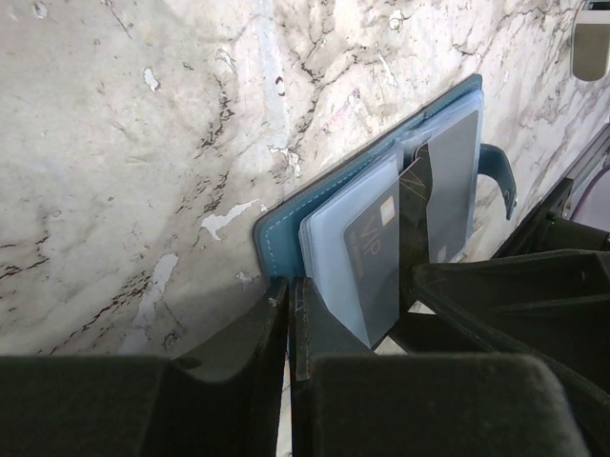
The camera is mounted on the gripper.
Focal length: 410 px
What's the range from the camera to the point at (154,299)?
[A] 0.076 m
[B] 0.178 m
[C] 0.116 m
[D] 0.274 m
[C] 0.116 m
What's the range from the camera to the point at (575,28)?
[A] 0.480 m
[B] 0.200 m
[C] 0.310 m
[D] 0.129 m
[C] 0.310 m
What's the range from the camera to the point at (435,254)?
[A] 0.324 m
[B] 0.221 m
[B] 0.221 m
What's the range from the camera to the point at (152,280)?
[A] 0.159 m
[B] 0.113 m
[B] 0.113 m
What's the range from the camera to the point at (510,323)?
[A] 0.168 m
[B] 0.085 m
[A] 0.168 m
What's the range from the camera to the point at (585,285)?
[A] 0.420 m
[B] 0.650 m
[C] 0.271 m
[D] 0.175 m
[D] 0.175 m
